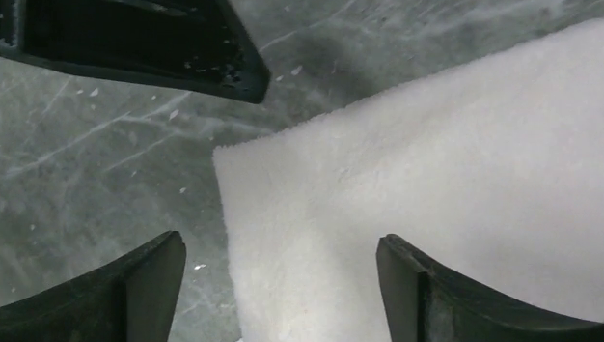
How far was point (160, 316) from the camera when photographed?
0.119 meters

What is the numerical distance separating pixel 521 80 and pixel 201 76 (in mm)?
147

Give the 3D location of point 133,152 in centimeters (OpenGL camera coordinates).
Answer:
(-10.8, 1.2, -26.8)

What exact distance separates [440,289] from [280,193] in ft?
0.456

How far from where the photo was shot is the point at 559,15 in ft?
0.678

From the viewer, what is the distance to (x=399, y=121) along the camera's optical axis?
209 mm

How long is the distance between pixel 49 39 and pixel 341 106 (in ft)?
0.483

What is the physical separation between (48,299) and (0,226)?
0.866ft

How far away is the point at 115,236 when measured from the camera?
10.31 inches

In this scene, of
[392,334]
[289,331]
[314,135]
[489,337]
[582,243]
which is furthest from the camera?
[314,135]

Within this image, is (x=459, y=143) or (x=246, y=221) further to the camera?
(x=246, y=221)

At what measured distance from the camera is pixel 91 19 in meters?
0.120

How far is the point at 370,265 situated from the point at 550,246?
0.257 ft

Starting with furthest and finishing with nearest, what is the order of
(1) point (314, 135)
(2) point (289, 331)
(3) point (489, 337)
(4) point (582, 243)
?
(1) point (314, 135)
(2) point (289, 331)
(4) point (582, 243)
(3) point (489, 337)

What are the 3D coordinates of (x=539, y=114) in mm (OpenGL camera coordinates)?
(108, 25, -191)

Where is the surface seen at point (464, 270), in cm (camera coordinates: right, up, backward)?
(7.3, -4.5, -18.7)

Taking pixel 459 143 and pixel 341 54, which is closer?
pixel 459 143

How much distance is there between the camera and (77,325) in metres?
0.075

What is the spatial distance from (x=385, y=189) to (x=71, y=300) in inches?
5.92

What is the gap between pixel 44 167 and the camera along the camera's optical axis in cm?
28.9

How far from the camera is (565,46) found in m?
0.194

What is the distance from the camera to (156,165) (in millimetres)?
261

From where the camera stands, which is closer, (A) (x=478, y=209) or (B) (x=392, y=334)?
(B) (x=392, y=334)
